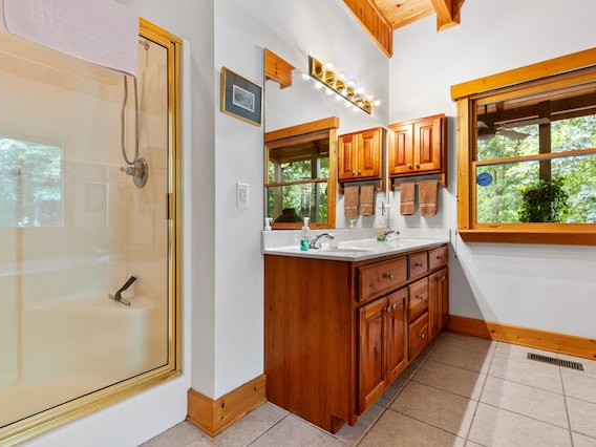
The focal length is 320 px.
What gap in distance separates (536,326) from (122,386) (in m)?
3.00

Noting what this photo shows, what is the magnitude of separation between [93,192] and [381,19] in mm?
3056

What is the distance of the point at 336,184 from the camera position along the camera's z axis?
245 cm

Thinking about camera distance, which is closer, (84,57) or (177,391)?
(84,57)

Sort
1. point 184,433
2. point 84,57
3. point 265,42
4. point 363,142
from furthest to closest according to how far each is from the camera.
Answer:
point 363,142, point 265,42, point 184,433, point 84,57

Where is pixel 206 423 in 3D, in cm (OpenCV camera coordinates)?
(-45, 97, 154)

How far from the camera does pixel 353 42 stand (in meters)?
2.78

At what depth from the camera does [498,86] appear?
9.00 ft

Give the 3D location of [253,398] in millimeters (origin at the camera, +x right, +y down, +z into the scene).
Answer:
(-245, 956, 1733)

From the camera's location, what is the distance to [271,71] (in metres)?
1.92

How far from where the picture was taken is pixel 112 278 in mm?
2000

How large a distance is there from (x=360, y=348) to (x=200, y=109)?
4.70ft

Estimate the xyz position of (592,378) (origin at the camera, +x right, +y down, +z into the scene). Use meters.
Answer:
(1.93, 1.01, 2.10)

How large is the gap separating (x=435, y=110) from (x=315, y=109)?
1.49 meters

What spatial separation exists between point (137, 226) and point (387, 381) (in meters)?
1.71

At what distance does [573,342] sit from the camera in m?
2.46

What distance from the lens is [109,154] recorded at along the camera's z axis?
202cm

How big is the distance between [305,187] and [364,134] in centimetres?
104

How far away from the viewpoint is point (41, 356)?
1740 mm

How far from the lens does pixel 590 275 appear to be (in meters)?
2.44

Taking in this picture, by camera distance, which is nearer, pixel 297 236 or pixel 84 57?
pixel 84 57

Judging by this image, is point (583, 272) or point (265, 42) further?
point (583, 272)

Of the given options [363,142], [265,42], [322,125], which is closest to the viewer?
[265,42]
